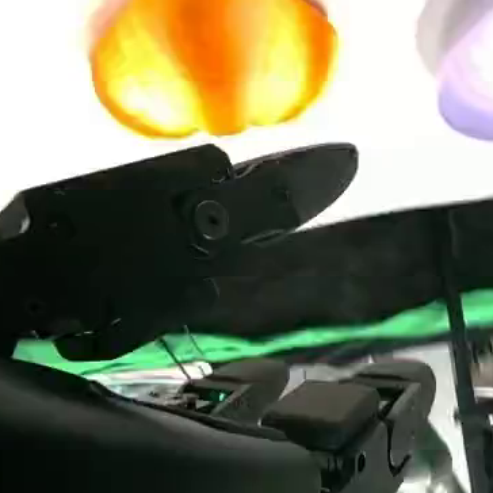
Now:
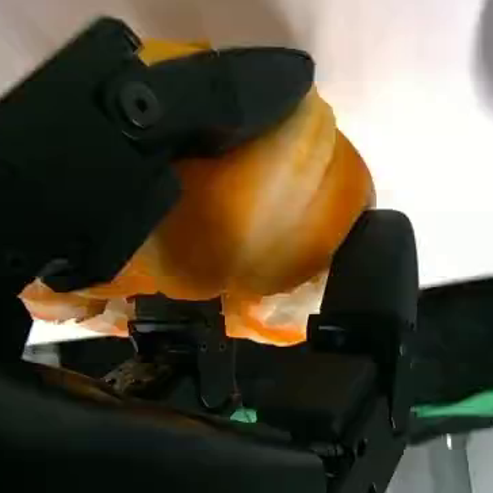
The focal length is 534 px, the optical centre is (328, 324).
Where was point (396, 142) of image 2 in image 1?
[350, 98]
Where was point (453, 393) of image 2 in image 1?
[378, 314]
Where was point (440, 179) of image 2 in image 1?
[380, 126]
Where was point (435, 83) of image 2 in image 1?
[383, 57]
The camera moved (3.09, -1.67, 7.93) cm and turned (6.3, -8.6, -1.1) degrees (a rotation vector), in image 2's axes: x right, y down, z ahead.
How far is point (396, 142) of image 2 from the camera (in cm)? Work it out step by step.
Match in image 1: (350, 98)
Lens distortion: small
Corrected for the turn = (350, 98) rotated by (-6.3, 8.6, 1.1) degrees = (433, 162)
Disparity in x = 433 - 396 = 37 px
Pixels from centre = 433 - 328 = 105 px
Depth = (focal length * move right - pixels from centre * move ahead) / disparity = (534 * 3.09 - 105 * 7.93) / 37 = (1650.06 - 832.65) / 37 = 817.41 / 37 = 22.1 cm
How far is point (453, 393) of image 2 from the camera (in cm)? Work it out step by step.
Match in image 1: (378, 314)
Lens distortion: small
Corrected for the turn = (378, 314) rotated by (-6.3, 8.6, 1.1) degrees = (461, 375)
Disparity in y = 375 - 393 = -18 px
Pixels from centre = 375 - 324 = 51 px
Depth = (focal length * move down - pixels from centre * move ahead) / disparity = (534 * (-1.67) - 51 * 7.93) / (-18) = (-891.78 - 404.43) / (-18) = -1296.21 / (-18) = 72.0 cm
